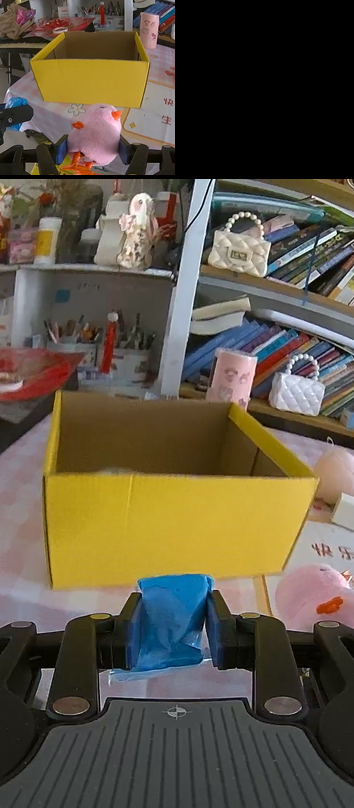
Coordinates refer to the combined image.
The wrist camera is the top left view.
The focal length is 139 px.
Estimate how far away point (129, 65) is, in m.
0.238
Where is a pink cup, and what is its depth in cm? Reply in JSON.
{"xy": [149, 30], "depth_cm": 50.5}
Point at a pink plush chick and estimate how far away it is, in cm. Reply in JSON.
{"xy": [97, 135], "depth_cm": 11.6}
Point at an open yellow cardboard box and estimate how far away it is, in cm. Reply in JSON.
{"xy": [91, 78], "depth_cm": 27.4}
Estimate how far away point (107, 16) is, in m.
0.788
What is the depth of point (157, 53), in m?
0.534
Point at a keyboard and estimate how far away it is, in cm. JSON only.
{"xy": [18, 43], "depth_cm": 74.9}
